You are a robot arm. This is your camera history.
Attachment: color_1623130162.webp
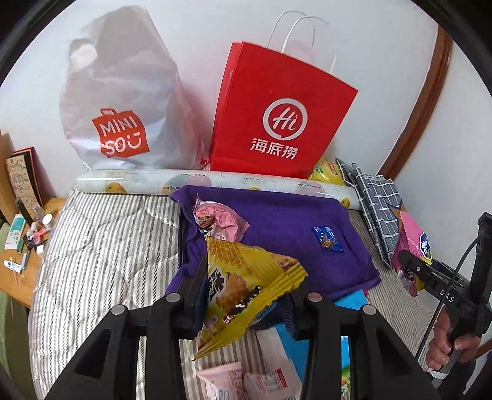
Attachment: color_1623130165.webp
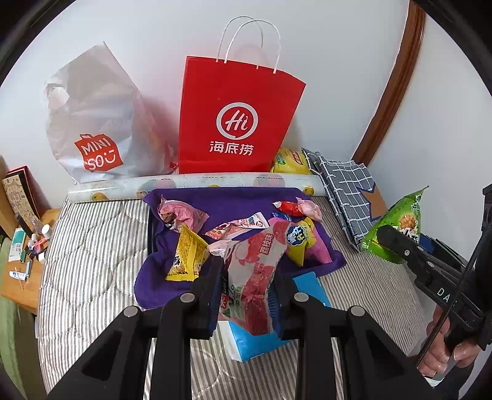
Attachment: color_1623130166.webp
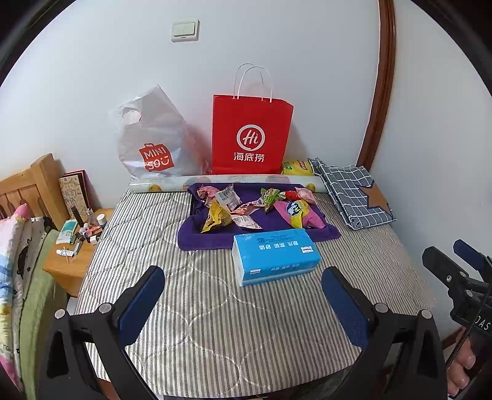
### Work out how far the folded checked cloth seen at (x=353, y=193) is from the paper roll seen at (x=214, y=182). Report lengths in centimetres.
Approximately 47.4 centimetres.

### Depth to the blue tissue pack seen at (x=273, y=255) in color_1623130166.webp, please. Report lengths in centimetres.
Somewhere near 32.9 centimetres.

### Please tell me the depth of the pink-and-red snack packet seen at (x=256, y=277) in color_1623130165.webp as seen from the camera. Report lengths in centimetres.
Estimated at 9.2 centimetres.

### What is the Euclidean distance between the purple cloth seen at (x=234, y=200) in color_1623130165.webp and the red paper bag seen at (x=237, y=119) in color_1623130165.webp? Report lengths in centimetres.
approx 16.7 centimetres

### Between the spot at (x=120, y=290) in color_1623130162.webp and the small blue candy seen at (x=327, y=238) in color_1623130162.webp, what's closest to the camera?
The spot at (x=120, y=290) in color_1623130162.webp is closer.

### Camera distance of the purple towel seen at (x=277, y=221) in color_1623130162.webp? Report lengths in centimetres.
It's about 34.1 centimetres away.

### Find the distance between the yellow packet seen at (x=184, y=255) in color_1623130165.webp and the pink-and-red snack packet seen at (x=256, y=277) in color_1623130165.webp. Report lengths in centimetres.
~18.3 centimetres

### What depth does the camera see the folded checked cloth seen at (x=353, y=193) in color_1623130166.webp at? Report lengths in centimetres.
It's about 58.6 centimetres away.

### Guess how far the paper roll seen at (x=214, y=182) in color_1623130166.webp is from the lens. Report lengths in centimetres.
The paper roll seen at (x=214, y=182) in color_1623130166.webp sits about 54.0 centimetres away.

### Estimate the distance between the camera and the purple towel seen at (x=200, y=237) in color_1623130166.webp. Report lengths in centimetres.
Its depth is about 37.9 centimetres.

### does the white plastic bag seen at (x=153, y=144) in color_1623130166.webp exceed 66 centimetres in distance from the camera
no

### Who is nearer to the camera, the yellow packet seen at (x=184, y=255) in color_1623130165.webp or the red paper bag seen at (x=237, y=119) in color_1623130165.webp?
It's the yellow packet.

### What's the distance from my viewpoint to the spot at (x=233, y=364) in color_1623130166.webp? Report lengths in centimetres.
The spot at (x=233, y=364) in color_1623130166.webp sits about 22.2 centimetres away.

